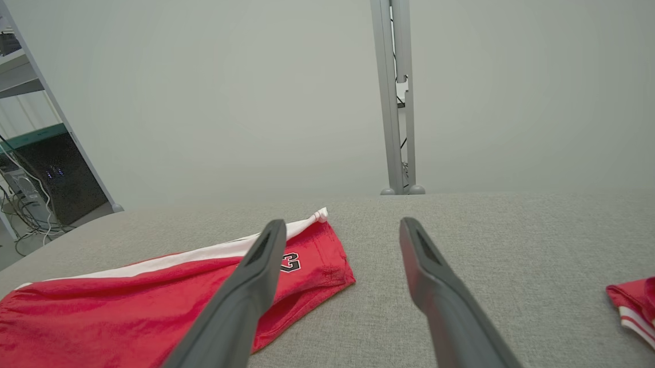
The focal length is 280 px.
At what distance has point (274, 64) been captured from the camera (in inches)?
26.42

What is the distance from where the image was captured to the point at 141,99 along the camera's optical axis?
31.81 inches

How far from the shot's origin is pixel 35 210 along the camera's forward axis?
1.57m

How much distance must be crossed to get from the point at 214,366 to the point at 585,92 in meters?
0.74

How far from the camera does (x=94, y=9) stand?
0.72 m

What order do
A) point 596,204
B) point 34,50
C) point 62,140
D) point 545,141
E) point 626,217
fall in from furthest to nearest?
point 62,140
point 34,50
point 545,141
point 596,204
point 626,217

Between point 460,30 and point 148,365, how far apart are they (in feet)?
2.22

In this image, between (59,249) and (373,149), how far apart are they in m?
0.63

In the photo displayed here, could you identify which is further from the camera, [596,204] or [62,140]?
[62,140]

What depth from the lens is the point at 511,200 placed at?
35.4 cm

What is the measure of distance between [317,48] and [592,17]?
51.7 centimetres

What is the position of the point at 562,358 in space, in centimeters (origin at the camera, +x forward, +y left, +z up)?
(16.2, -15.0, -11.1)

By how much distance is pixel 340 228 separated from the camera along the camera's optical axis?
1.145ft

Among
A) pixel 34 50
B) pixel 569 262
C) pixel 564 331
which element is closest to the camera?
pixel 564 331

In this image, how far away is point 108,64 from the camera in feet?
2.57

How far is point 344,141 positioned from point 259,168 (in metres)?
0.26

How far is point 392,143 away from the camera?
0.68 metres

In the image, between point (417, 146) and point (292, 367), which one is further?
point (417, 146)

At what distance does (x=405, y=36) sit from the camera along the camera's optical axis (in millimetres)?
583

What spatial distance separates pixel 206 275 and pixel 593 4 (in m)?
0.74

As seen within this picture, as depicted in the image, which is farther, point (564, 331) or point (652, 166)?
point (652, 166)

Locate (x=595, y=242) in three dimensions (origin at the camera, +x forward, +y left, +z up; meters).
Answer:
(0.251, -0.257, -0.055)

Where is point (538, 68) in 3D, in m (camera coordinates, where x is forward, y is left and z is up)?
(0.537, -0.410, 0.225)
